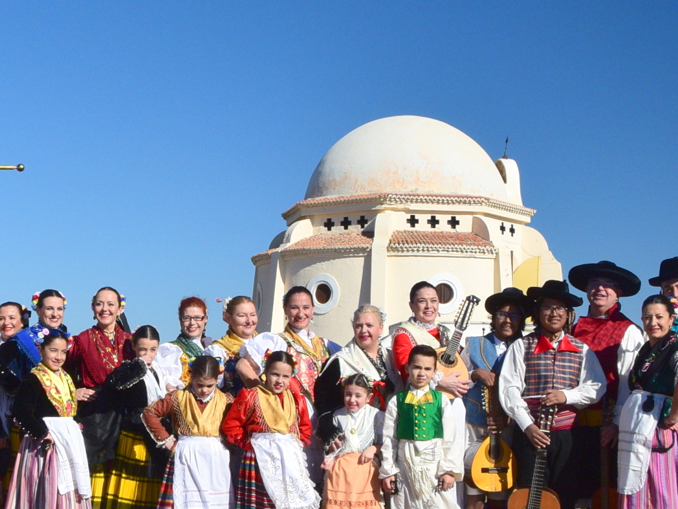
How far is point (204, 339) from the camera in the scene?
262 inches

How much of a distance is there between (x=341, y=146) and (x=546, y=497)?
2291 cm

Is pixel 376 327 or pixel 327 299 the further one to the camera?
pixel 327 299

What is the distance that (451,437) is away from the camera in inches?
241

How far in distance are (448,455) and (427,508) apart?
31cm

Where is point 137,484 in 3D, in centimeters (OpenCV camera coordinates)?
(-114, 131, 618)

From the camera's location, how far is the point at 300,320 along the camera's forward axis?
250 inches

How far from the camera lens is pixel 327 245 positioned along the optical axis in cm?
2624

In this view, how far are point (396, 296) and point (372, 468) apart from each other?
19.6m

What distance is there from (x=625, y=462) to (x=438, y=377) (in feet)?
3.52

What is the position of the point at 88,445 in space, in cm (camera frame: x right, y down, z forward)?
(-140, 108, 609)

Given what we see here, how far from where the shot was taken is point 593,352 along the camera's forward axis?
253 inches

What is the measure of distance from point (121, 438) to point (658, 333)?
118 inches

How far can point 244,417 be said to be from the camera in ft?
19.5

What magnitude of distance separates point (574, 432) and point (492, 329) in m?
0.77

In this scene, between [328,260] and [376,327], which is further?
[328,260]

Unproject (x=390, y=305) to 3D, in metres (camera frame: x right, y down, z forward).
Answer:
(1.14, 1.17, 25.71)

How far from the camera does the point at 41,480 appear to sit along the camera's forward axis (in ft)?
19.3

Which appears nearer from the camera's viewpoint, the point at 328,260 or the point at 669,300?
the point at 669,300

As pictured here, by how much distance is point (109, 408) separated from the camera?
6147 mm

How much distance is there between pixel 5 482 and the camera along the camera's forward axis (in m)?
6.24
